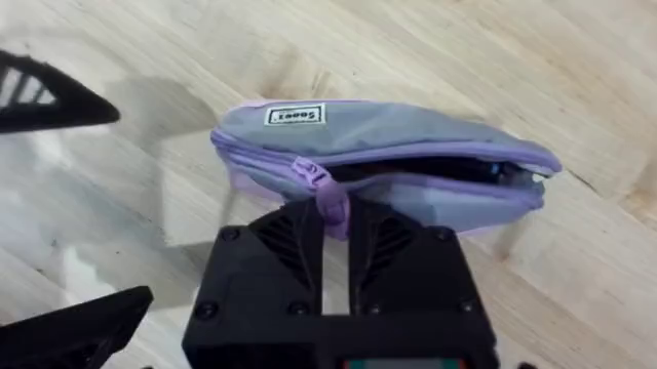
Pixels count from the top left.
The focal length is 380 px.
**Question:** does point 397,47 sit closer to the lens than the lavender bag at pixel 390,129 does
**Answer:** no

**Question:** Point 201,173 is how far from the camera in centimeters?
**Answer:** around 30.4 cm

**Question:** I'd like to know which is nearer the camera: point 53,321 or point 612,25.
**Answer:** point 53,321

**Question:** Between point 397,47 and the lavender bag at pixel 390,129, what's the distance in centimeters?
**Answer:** around 10.8 cm

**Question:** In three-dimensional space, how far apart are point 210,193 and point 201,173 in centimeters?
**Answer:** around 1.7 cm

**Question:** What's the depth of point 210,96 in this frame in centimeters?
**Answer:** around 29.8 cm

